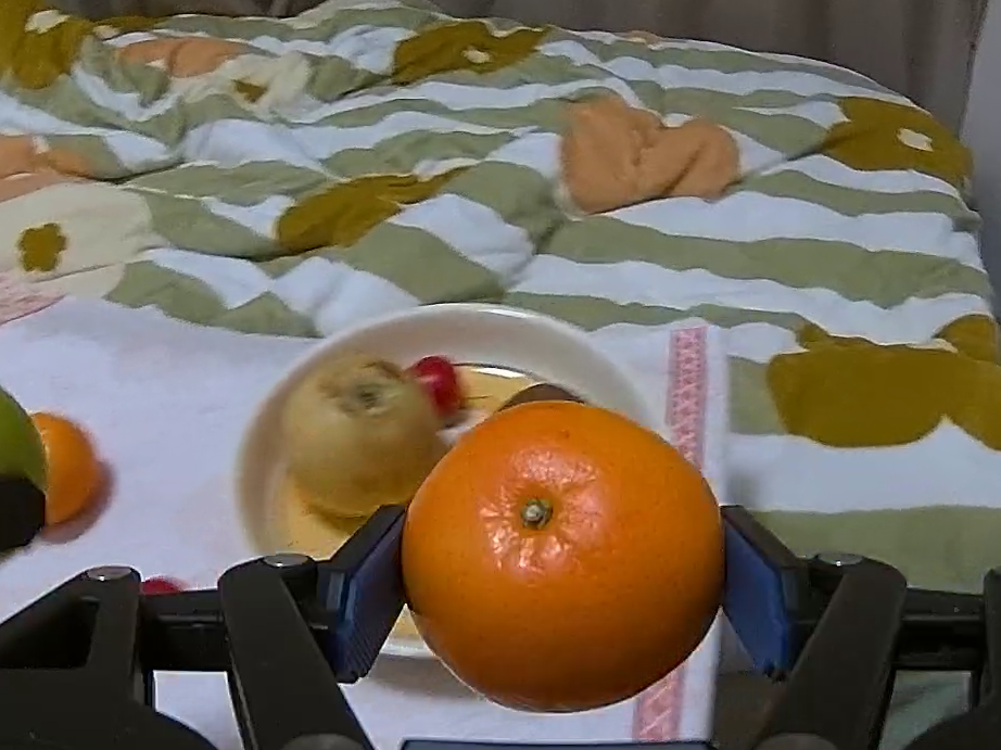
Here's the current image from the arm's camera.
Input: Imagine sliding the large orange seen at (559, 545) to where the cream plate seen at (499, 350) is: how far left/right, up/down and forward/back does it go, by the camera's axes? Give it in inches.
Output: 1.2 inches left / 0.8 inches up / 12.2 inches forward
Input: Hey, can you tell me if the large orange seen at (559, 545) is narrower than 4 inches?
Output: yes
